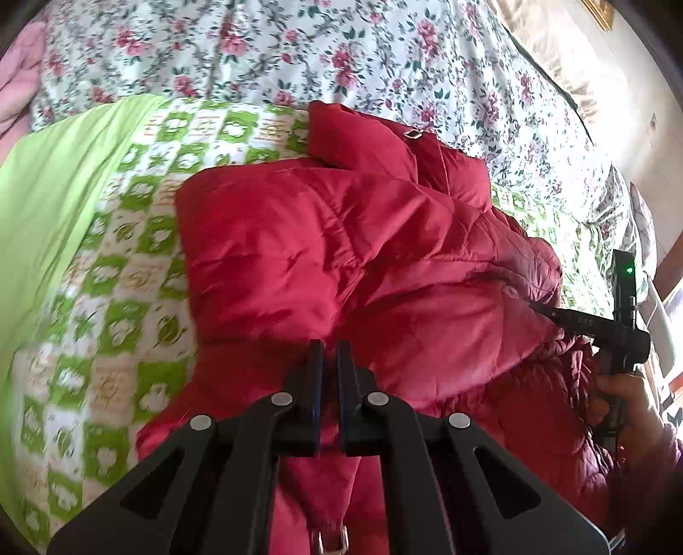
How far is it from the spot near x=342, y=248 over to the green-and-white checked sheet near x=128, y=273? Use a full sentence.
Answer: The 3D distance between the spot near x=342, y=248 and the green-and-white checked sheet near x=128, y=273 comes to 0.174 m.
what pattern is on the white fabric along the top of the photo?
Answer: It has pink flowers with small green-grey leaves.
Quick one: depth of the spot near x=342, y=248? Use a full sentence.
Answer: The spot near x=342, y=248 has a depth from the camera of 0.143 m.
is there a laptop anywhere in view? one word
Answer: No
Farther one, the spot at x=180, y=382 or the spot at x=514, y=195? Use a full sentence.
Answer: Of the spot at x=180, y=382 and the spot at x=514, y=195, the one with the larger depth is the spot at x=514, y=195.
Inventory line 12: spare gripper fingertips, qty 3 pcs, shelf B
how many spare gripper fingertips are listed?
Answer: The inventory lists 3 pcs of spare gripper fingertips.
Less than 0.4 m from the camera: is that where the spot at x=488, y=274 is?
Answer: yes
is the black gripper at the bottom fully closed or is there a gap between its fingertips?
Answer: There is a small gap between its fingertips.
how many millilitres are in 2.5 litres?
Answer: There are 2500 millilitres in 2.5 litres.
